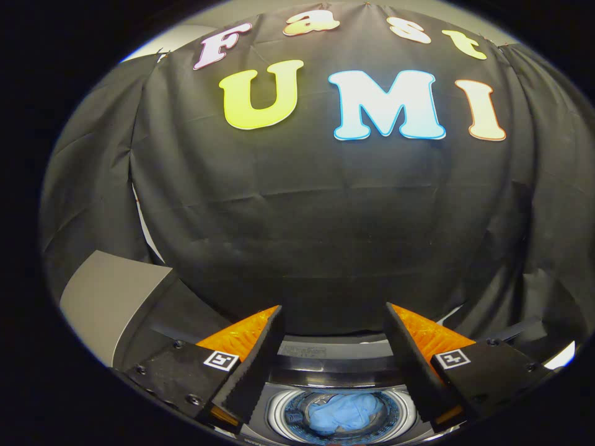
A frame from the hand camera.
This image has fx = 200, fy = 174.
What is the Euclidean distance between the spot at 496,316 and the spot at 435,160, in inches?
34.2 inches.

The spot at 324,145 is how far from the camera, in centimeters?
58.9 centimeters.

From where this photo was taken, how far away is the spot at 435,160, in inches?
19.4 inches.

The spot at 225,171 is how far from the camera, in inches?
27.0 inches.

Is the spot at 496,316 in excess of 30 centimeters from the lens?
Yes.

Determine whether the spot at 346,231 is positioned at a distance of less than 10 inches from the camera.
No.

